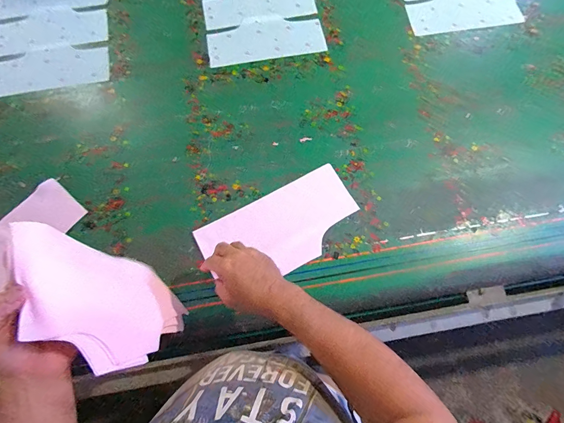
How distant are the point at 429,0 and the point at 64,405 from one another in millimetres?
1098

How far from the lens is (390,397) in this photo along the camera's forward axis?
0.350 m

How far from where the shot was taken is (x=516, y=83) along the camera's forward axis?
0.760 m

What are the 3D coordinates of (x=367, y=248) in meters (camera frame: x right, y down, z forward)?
(0.172, 0.076, 0.634)

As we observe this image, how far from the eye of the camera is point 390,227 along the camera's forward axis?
0.648m

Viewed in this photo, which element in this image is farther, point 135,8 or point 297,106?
point 135,8

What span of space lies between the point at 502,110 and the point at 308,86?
44.2 centimetres

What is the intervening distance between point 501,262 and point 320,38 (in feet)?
2.138

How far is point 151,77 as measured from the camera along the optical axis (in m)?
0.755

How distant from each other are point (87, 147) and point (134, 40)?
0.300 m

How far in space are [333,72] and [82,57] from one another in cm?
60.7

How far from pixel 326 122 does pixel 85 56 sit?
606 millimetres

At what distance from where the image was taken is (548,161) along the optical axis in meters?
0.687

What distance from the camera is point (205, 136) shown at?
2.321ft

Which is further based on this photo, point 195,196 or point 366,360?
point 195,196

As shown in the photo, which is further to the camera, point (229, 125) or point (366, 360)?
point (229, 125)

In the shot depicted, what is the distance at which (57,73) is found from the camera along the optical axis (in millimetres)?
751

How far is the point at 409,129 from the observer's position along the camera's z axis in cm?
71.4

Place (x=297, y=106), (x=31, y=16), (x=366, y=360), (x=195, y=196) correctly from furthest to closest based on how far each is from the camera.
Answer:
1. (x=31, y=16)
2. (x=297, y=106)
3. (x=195, y=196)
4. (x=366, y=360)

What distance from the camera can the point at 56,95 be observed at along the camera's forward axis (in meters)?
0.736

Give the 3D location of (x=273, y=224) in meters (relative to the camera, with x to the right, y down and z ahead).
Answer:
(-0.018, 0.027, 0.648)

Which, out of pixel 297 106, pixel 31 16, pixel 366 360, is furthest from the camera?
pixel 31 16

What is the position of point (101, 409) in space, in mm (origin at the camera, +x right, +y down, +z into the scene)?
(-290, 320, 496)
